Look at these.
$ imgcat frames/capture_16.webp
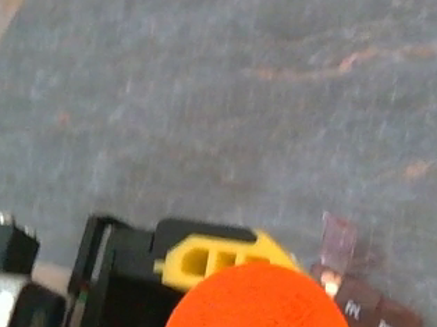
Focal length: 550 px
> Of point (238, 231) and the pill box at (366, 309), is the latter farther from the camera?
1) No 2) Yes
2
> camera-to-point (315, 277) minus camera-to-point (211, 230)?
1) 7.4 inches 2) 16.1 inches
1
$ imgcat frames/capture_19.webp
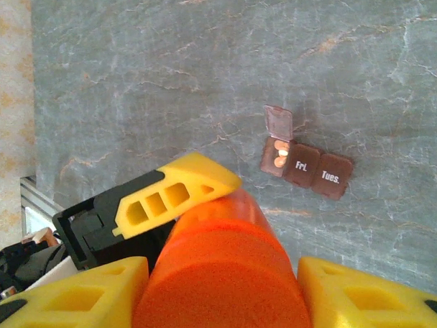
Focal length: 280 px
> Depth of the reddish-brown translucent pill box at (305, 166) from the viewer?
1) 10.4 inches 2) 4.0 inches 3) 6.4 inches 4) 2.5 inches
1
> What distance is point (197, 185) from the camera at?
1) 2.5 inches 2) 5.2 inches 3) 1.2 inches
2
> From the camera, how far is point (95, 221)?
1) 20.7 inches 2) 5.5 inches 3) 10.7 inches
2
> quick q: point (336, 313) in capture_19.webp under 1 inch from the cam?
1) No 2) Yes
1
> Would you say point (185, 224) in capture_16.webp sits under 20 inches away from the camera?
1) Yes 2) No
1
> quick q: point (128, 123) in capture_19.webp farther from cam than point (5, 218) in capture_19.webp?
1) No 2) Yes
1
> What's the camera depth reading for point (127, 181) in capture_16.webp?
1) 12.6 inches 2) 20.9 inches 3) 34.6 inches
2
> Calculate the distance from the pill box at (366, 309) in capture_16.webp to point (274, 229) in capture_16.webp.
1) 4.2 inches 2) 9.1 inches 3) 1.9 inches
1
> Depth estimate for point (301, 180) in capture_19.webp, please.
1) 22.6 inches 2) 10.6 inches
2
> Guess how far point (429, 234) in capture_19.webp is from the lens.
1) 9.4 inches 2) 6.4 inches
1
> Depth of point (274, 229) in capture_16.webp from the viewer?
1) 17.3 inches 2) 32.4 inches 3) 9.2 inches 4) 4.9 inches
1
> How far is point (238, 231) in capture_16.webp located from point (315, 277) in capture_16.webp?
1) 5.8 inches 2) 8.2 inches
2
